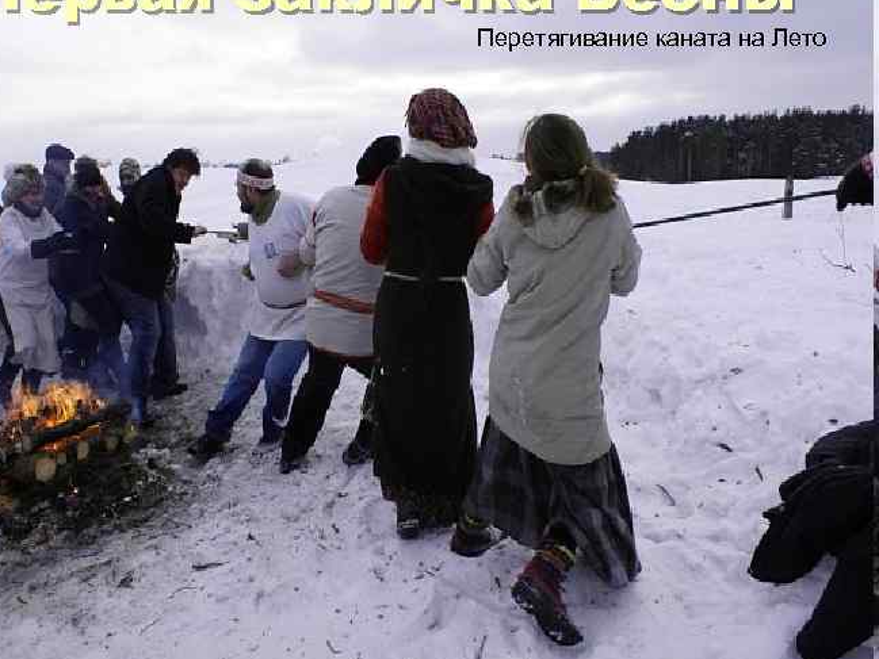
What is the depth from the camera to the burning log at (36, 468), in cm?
453.5
